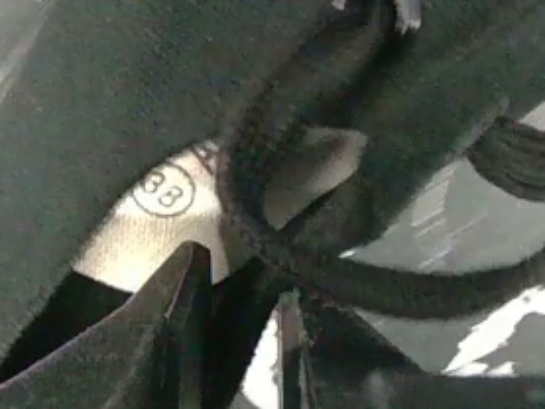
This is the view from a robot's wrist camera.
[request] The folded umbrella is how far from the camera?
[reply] I can't answer that: there isn't a folded umbrella in the photo.
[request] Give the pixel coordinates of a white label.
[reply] (168, 195)
